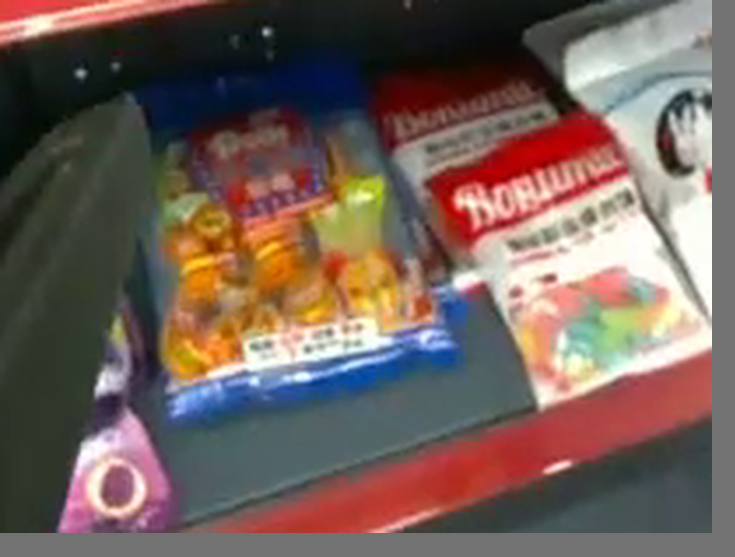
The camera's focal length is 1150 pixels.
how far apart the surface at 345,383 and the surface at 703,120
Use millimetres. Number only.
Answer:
291
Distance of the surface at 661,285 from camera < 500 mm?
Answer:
nope
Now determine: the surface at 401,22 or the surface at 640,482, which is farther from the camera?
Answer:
surface at 640,482
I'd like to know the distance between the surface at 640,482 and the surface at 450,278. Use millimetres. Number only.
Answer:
467
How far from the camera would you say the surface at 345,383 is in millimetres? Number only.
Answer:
660
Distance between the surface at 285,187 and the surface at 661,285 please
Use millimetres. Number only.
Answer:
238
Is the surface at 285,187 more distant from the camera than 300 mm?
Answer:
yep
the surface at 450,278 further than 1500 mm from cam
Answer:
nope
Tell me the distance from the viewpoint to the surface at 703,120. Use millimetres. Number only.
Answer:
726
